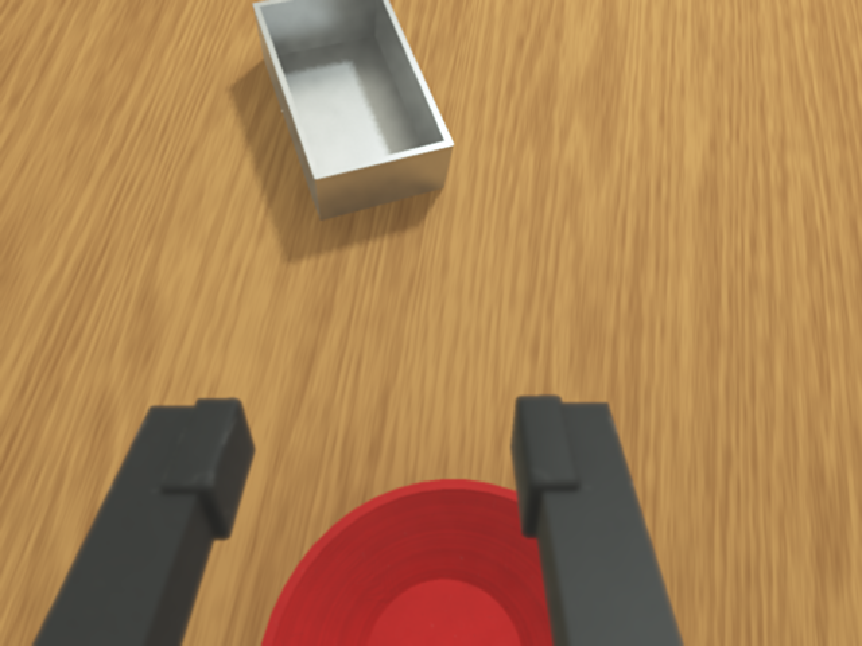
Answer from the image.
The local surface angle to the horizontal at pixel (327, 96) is 0°.
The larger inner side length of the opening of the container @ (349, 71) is 10.2 cm.
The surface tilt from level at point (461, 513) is 48°.
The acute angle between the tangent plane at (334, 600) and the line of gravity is 43°.
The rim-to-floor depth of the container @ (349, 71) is 3.4 cm.
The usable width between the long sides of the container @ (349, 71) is 6.1 cm.
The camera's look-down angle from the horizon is 68°.
